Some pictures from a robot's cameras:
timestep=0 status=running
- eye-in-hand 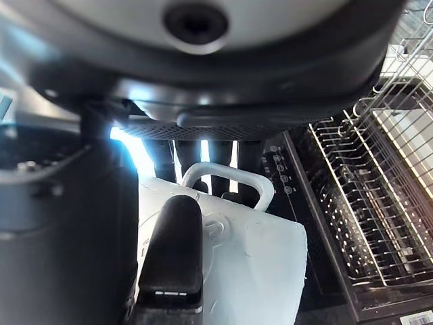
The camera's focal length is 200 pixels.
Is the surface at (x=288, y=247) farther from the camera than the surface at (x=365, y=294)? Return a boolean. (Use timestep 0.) False
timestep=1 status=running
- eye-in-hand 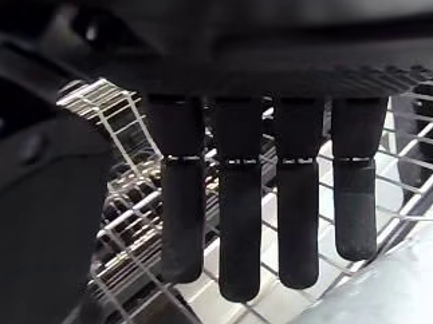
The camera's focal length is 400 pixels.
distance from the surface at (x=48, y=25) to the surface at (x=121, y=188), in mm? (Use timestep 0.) 39 mm.
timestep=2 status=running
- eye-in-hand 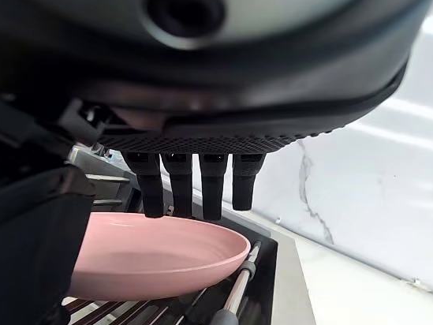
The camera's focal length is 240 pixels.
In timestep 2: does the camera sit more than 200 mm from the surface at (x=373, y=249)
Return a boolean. True
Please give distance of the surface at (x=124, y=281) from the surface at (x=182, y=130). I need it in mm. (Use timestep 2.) 85 mm.
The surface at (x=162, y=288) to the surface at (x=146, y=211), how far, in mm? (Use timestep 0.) 42 mm.
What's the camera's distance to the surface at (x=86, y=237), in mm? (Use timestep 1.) 87 mm.
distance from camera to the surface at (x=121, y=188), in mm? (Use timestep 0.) 59 mm.
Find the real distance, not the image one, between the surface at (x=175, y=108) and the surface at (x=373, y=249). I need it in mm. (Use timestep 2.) 425 mm.
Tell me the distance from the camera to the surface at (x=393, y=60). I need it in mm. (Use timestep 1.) 68 mm.
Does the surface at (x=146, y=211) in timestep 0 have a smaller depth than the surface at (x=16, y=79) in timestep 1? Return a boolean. False
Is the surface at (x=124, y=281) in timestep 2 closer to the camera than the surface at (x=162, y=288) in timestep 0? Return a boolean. False
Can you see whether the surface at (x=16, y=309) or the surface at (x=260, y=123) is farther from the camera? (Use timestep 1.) The surface at (x=260, y=123).
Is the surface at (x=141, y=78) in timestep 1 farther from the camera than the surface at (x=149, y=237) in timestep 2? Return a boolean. False
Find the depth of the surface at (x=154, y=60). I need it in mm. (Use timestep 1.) 70 mm.
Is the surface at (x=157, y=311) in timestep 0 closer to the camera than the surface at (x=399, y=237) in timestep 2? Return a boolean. True
